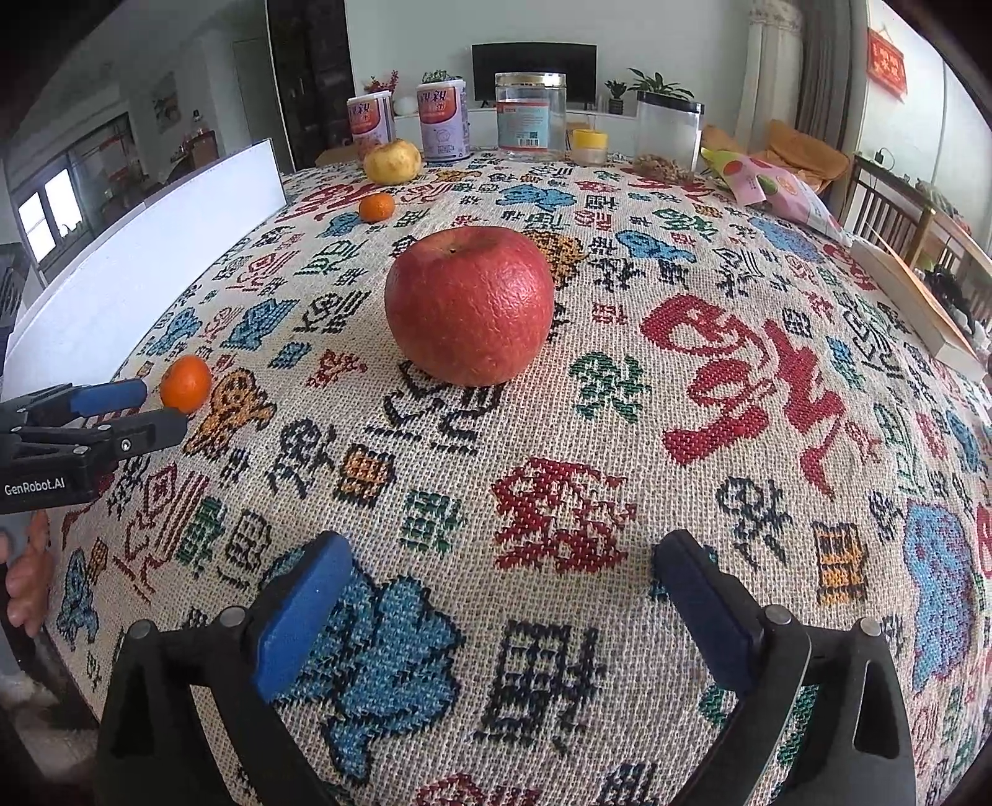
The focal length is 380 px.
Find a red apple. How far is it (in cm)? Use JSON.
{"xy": [470, 295], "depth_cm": 11.4}
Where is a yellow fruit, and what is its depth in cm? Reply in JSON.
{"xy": [394, 163], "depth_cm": 32.5}
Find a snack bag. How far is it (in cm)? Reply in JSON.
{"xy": [756, 183], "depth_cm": 29.0}
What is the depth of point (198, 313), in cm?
21.8
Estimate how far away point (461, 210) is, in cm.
27.9
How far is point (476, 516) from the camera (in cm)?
11.9
